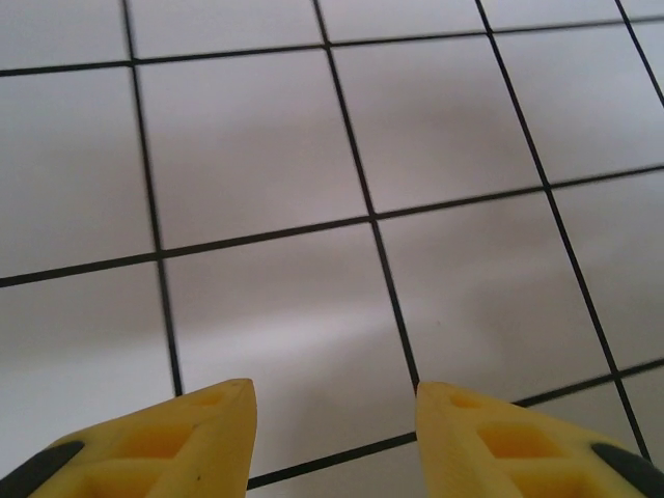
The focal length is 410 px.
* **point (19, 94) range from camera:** 189 mm
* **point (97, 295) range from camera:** 172 mm
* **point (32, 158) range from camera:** 183 mm
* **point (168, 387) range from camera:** 167 mm
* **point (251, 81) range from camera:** 209 mm
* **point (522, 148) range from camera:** 224 mm
